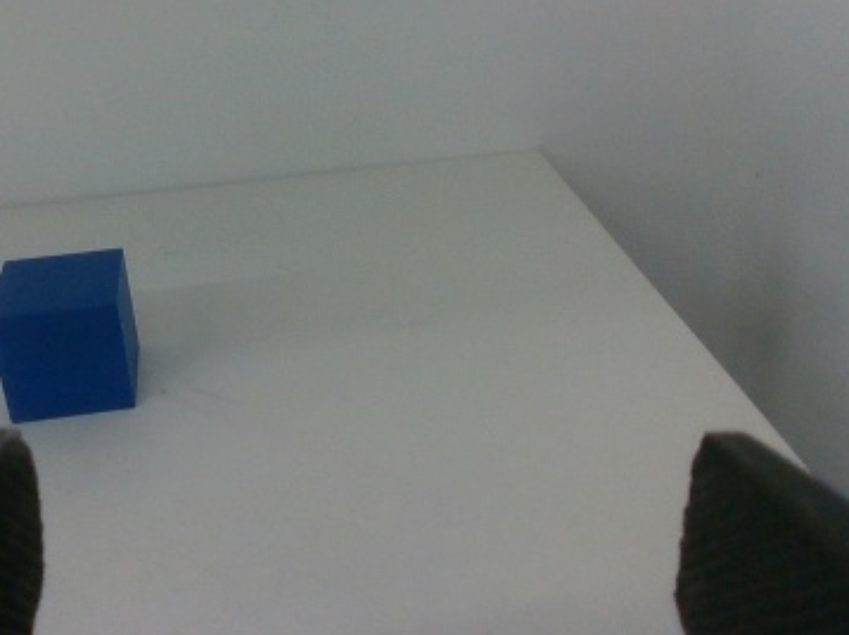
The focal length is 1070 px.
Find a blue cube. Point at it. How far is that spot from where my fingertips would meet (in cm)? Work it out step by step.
Where the fingertips would meet: pixel (358, 510), depth ~ 11.9 cm
Blue cube: pixel (62, 311), depth ~ 42.8 cm
Forward = object depth - fingertip depth = 42.8 - 11.9 = 30.9 cm
Right of the fingertips ~ -9.9 cm
Down from the fingertips ~ 0.4 cm
Total distance = sqrt(forward**2 + right**2 + down**2) = sqrt(30.9**2 + (-9.9)**2 + 0.4**2) = 32.4 cm
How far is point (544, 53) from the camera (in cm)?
65.6
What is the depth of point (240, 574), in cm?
35.8
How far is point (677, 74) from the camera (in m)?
0.670
